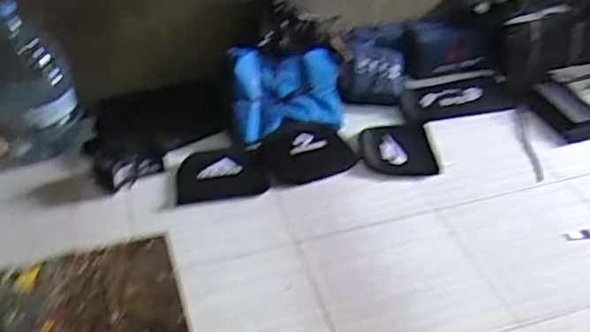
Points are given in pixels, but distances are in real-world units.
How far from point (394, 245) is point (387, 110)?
1.759 ft

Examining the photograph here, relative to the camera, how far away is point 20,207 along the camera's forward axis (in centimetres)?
171.1

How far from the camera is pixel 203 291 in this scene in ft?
4.34

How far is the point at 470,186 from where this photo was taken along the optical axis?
5.230ft

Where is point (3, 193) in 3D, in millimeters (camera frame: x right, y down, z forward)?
(-847, 81, 1690)

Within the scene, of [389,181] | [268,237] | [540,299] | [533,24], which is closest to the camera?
[540,299]

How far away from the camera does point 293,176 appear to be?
1.70 m

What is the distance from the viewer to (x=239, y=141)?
1.73m

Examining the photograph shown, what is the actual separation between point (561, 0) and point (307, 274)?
129.3cm

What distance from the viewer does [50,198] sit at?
1.72m

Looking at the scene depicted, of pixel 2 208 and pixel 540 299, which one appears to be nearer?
pixel 540 299

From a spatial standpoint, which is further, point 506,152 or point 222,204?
point 506,152

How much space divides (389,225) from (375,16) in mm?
747

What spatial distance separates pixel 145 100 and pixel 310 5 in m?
0.61

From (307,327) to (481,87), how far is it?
108.5 centimetres

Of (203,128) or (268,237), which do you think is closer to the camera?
(268,237)

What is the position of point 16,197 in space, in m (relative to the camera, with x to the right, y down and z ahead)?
(-0.817, 0.092, 1.702)

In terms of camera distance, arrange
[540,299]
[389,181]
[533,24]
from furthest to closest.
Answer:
[533,24] → [389,181] → [540,299]

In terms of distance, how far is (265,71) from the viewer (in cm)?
172.6

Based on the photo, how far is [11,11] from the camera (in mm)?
1525

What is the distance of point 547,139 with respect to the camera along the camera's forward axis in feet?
5.62

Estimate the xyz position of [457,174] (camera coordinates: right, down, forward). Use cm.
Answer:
(45.3, 2.3, 162.2)

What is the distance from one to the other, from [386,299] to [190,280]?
453 mm
